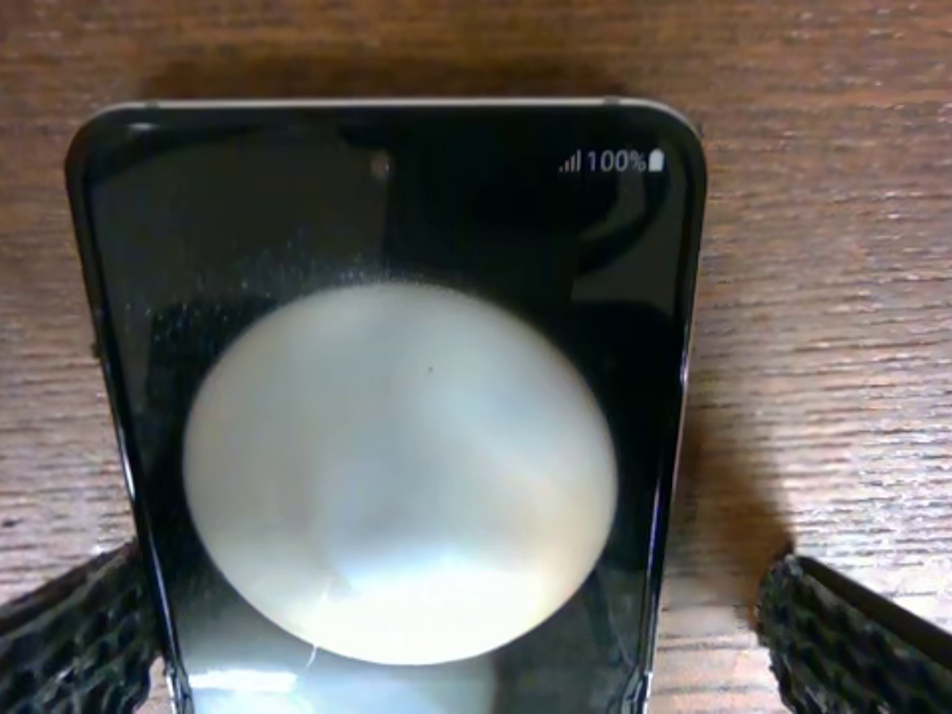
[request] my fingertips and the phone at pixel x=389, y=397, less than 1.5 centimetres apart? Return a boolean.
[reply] false
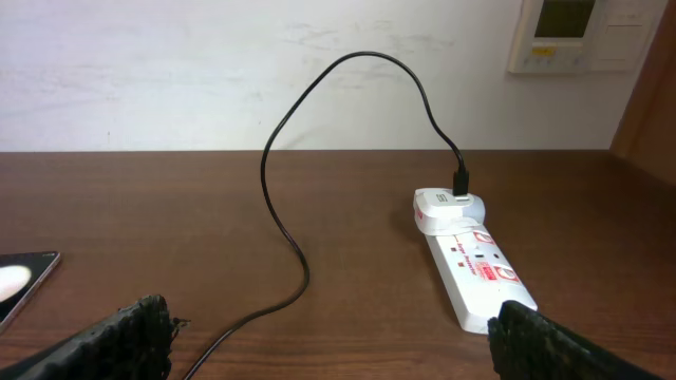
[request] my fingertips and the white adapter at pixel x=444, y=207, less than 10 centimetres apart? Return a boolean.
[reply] false
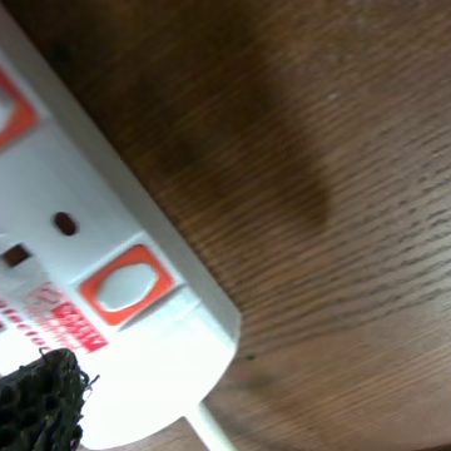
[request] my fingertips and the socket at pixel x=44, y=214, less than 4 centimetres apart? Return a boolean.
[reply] false
